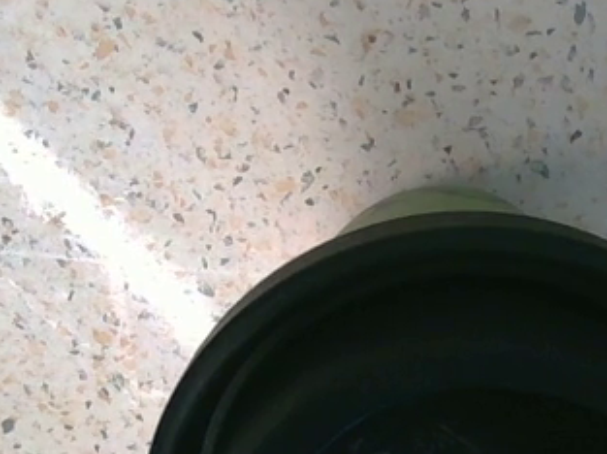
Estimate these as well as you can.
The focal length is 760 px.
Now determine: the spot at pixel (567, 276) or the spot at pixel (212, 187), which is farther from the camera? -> The spot at pixel (212, 187), I'd say.
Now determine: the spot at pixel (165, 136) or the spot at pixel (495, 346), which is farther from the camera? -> The spot at pixel (165, 136), I'd say.
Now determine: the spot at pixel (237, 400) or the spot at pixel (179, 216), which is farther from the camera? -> The spot at pixel (179, 216), I'd say.
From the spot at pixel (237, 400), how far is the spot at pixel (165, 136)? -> About 12.0 centimeters, straight-line.
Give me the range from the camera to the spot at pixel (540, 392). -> Its depth is about 7.8 centimeters.
